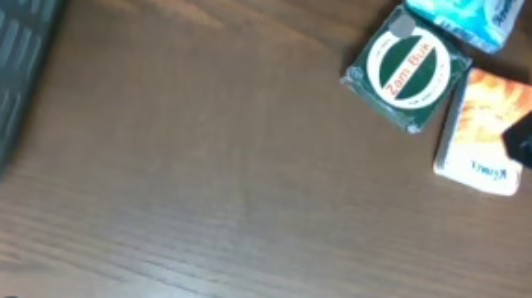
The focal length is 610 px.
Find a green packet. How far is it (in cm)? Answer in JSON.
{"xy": [412, 66], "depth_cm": 40.1}
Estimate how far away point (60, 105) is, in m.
0.406
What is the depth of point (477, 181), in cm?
39.8
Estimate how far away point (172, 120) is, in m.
0.411
